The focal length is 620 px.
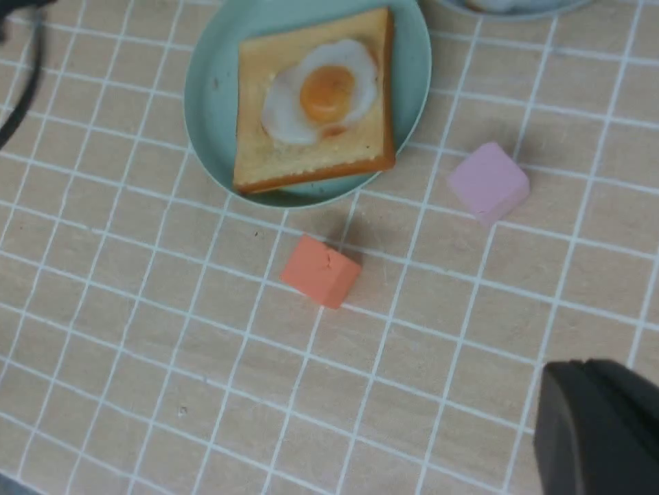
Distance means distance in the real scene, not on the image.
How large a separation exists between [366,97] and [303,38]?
0.253ft

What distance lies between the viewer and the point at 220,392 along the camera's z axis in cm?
44.1

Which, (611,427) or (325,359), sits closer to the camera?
(611,427)

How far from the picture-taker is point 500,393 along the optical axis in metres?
0.381

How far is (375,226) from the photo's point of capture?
0.429 meters

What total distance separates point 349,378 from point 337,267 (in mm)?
77

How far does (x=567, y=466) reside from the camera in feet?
0.284

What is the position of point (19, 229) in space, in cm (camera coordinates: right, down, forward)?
(-26.2, -1.5, 53.2)

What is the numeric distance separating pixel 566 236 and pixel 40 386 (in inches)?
15.96

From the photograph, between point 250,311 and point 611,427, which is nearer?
point 611,427

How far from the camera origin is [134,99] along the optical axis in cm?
52.0

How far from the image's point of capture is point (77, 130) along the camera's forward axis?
534 mm

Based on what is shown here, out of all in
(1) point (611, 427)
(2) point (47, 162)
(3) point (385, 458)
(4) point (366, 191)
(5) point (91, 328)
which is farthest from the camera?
(2) point (47, 162)

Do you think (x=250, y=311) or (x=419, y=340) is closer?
(x=419, y=340)

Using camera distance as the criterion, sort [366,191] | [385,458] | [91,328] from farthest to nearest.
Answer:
1. [91,328]
2. [366,191]
3. [385,458]

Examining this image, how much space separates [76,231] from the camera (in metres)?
0.512

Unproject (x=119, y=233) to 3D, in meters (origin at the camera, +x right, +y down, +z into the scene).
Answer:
(-0.167, -0.011, 0.498)

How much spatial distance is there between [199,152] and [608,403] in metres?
0.407

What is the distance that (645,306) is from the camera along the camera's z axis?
0.365 metres

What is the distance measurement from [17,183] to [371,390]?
36.0cm

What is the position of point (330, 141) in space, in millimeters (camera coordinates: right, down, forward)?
(1, -70, 412)

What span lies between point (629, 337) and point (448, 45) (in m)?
0.226

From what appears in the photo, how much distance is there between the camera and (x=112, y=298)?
0.488 metres
